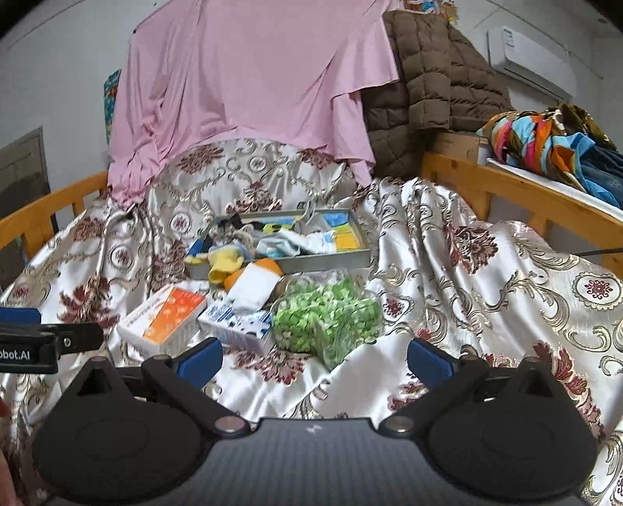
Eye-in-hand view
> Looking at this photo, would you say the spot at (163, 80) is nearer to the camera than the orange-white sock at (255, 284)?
Nope.
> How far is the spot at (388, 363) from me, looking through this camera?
~31.8 centimeters.
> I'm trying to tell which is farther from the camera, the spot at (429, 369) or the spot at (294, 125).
The spot at (294, 125).
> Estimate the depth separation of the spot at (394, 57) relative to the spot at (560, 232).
~36.3 centimeters.
